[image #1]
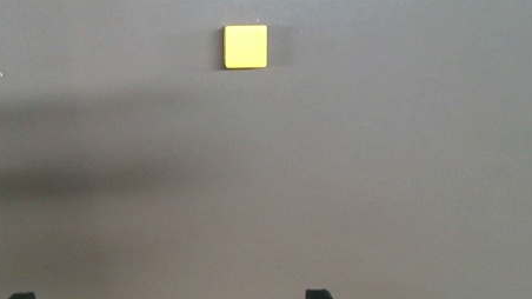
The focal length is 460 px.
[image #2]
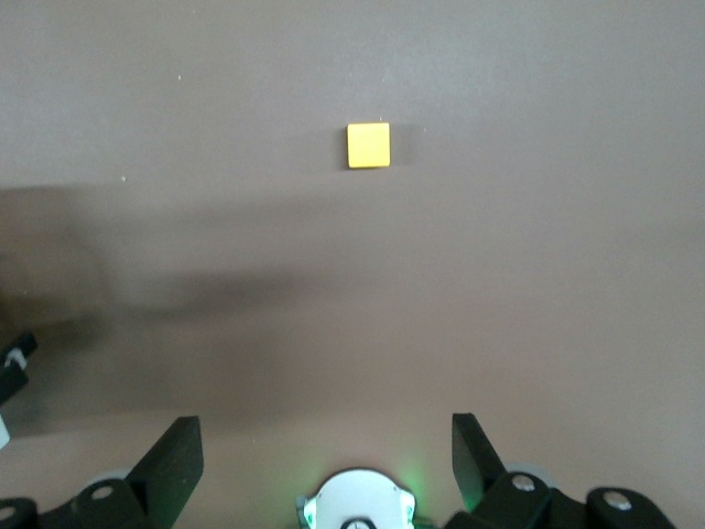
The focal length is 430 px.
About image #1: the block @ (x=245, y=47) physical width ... 5.6 centimetres
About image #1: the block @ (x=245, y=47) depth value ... 57.2 centimetres
